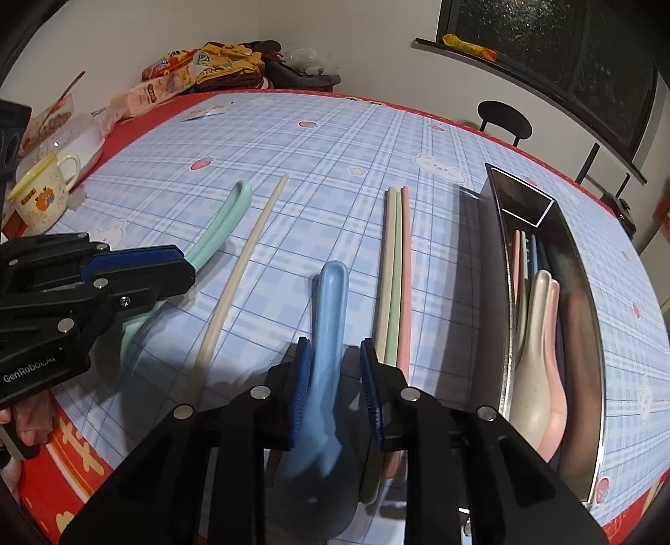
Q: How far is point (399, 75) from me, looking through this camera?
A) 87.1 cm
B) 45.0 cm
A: A
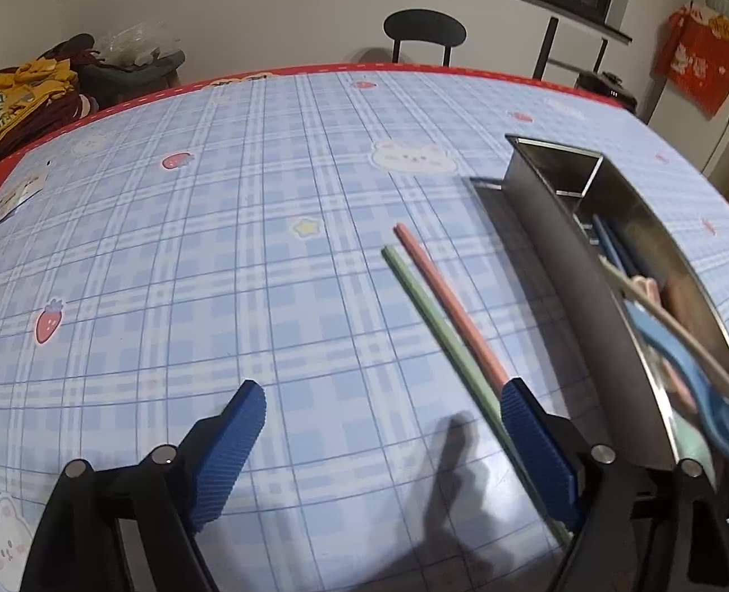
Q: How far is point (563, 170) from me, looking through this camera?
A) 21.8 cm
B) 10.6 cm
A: A
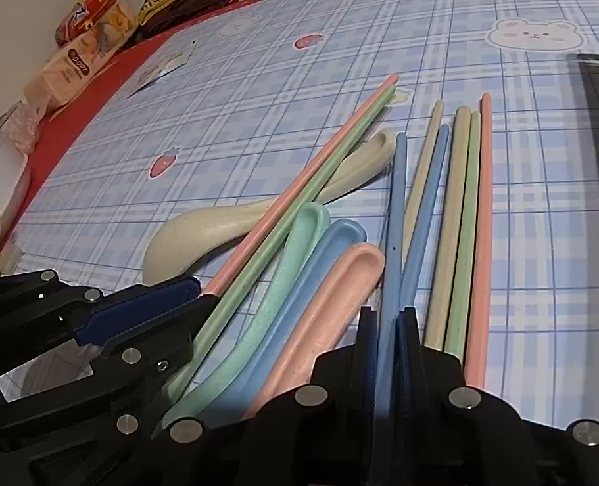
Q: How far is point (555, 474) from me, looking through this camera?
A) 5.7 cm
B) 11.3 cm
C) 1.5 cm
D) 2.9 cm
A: A
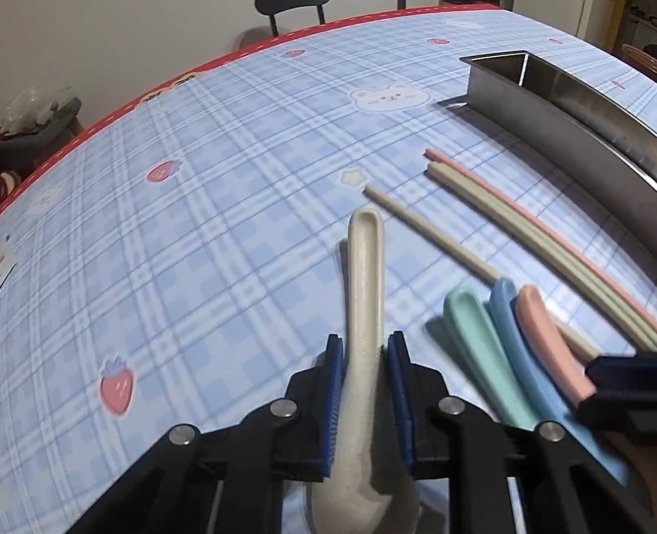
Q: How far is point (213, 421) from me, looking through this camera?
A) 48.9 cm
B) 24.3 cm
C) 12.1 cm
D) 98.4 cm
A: C
